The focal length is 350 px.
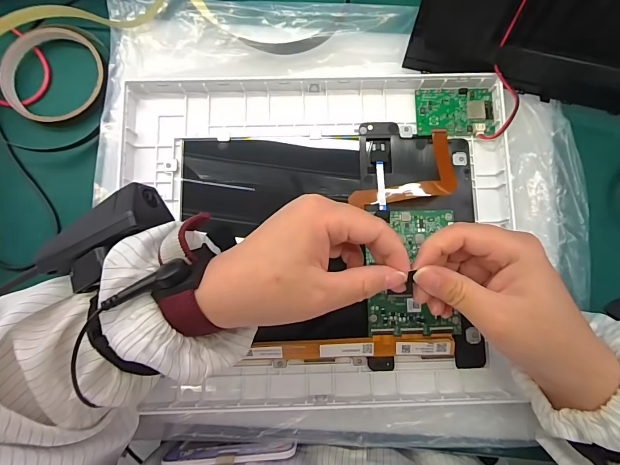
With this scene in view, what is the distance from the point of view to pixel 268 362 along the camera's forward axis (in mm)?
265

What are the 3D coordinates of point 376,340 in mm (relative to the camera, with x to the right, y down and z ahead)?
(50, 81, 257)

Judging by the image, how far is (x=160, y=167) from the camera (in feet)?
0.97

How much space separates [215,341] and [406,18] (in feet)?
0.92

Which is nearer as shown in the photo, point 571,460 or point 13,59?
point 571,460

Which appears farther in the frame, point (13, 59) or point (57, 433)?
point (13, 59)

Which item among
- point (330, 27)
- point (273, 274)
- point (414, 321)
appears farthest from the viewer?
point (330, 27)

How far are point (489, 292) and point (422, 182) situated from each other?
0.372 ft

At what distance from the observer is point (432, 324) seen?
255 mm

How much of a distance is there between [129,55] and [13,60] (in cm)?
10.5

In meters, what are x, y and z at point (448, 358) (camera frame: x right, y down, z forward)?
(0.106, 0.096, 0.256)

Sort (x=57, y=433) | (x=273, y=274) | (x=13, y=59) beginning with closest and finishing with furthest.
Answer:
(x=273, y=274), (x=57, y=433), (x=13, y=59)

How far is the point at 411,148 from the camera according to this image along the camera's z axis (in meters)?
0.28

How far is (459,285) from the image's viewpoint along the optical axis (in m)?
0.18

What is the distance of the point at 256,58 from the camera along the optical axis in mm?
303

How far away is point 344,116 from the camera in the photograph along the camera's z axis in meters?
0.29

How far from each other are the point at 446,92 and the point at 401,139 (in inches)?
2.23

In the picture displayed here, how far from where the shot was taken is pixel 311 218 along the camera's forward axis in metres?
0.17

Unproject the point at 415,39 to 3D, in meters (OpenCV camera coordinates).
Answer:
(0.083, -0.152, 0.267)

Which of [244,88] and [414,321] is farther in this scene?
[244,88]

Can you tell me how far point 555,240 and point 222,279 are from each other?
0.859ft

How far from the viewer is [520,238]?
0.17 meters

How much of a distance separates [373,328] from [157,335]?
5.90 inches
